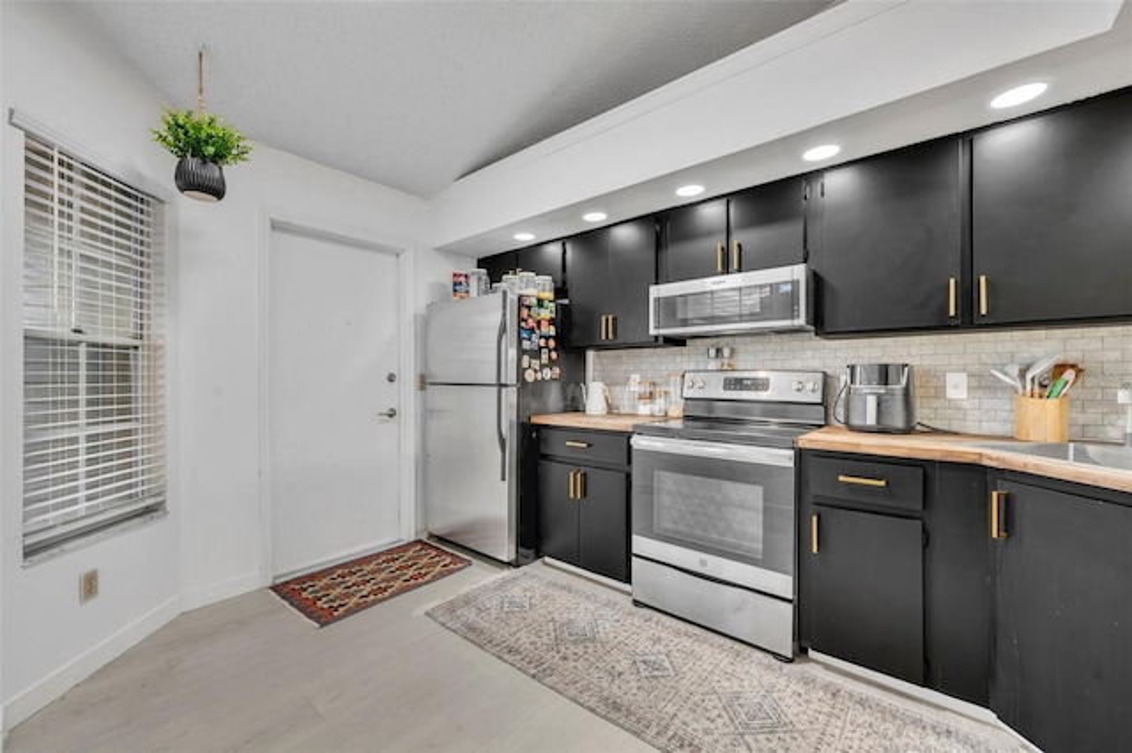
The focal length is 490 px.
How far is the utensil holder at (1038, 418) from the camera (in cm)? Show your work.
Opposite edges: (1014, 418), (1068, 418)
True size ≈ 21.2 cm
Size in pixels = 1068 - 1014 = 54 px
Distance = focal length · true size / size in pixels = 490 · 21.2 / 54 = 192.4 cm
